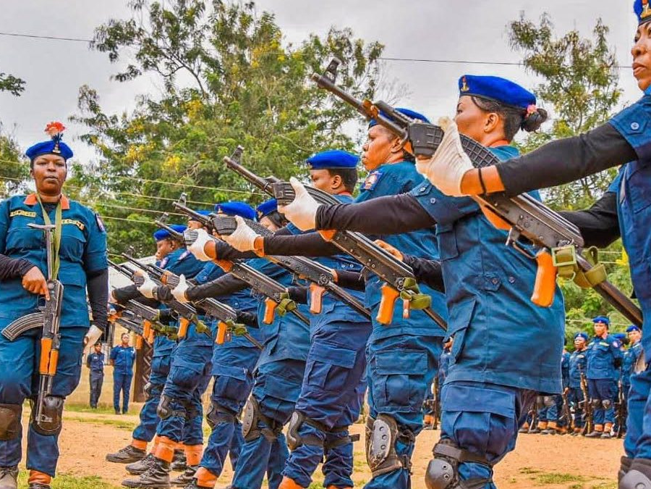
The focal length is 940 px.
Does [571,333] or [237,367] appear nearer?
[237,367]

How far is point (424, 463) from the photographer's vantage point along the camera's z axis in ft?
39.9

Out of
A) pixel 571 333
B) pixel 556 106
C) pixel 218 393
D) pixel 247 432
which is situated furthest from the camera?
pixel 556 106

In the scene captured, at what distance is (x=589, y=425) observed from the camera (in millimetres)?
22120

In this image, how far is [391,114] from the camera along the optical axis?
421cm

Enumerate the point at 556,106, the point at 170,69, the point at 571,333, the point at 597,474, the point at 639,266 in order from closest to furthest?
the point at 639,266 < the point at 597,474 < the point at 571,333 < the point at 556,106 < the point at 170,69

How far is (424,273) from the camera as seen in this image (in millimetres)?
5577

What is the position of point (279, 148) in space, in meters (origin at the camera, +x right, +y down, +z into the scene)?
(-1.56, -3.25, 31.92)

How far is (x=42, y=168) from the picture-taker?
7.59m

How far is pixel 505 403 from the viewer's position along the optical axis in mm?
4066

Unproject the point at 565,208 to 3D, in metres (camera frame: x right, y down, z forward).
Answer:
(8.05, -1.21, 31.36)

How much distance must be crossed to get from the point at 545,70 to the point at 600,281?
106 feet

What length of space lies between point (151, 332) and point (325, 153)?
4.74 m

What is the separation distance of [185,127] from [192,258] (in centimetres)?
2664

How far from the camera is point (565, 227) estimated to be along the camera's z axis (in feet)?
11.8

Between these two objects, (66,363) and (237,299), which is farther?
(237,299)

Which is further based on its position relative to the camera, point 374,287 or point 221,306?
point 221,306

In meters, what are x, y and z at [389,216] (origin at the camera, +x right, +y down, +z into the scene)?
(0.31, -0.13, 4.53)

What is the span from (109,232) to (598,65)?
737 inches

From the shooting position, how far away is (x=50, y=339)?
7073mm

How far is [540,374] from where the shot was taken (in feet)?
13.8

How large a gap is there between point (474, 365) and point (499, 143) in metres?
1.23

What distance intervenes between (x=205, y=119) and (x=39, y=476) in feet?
102
